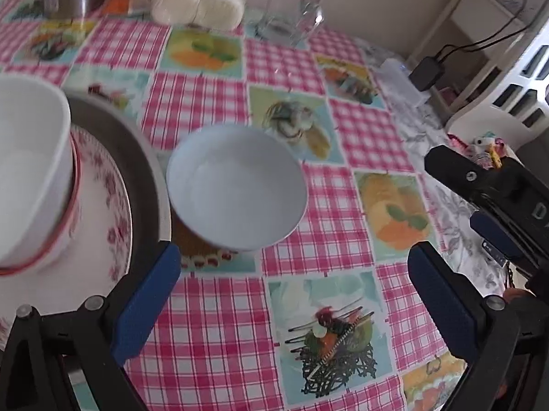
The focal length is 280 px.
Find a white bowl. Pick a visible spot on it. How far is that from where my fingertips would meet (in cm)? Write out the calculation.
Where the fingertips would meet: at (292, 238), depth ≈ 13.1 cm
White bowl: at (236, 185), depth ≈ 24.6 cm
Ahead = object depth − fingertip depth = 24.6 − 13.1 = 11.5 cm
Right of the fingertips ≈ -4.9 cm
Down from the fingertips ≈ -1.6 cm
Straight-line distance = √(ahead² + right² + down²) = √(11.5² + (-4.9)² + (-1.6)²) = 12.6 cm
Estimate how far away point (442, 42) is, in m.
0.633
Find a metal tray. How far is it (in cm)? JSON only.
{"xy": [136, 160], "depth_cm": 18.8}
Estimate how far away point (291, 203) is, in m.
0.234
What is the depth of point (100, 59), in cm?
29.0
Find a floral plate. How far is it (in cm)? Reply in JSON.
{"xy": [93, 264], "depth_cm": 15.4}
